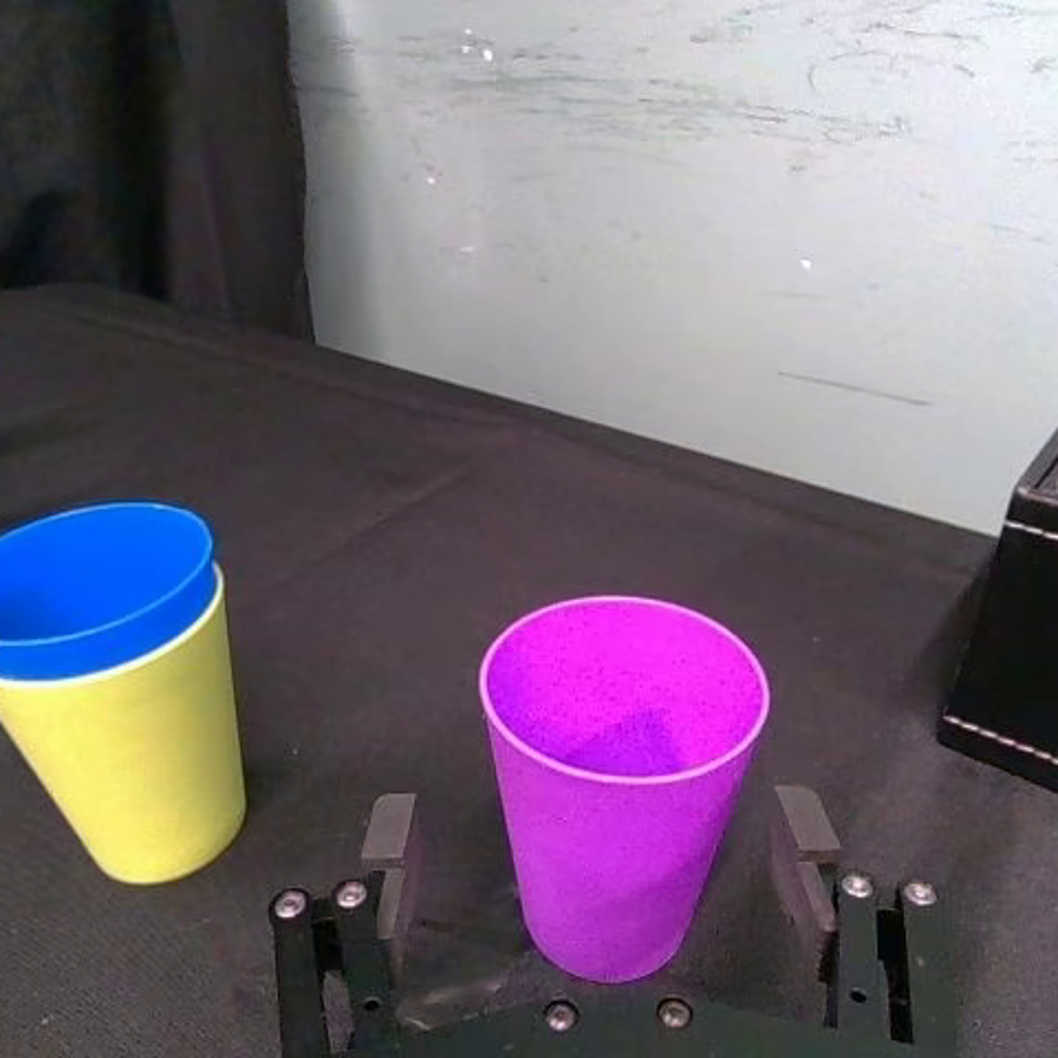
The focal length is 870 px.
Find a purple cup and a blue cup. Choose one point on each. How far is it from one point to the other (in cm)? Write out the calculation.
Purple cup: pixel (622, 704), depth ≈ 23.2 cm
Blue cup: pixel (87, 589), depth ≈ 24.5 cm
Gap in the image plane ≈ 15.4 cm
Depth gap = 24.5 - 23.2 = 1.3 cm
Distance = √(gap in the image plane² + depth gap²) = √(15.4² + 1.3²) = 15.5 cm
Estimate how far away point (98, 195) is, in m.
0.78
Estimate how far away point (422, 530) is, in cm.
41.1
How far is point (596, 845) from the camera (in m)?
0.18
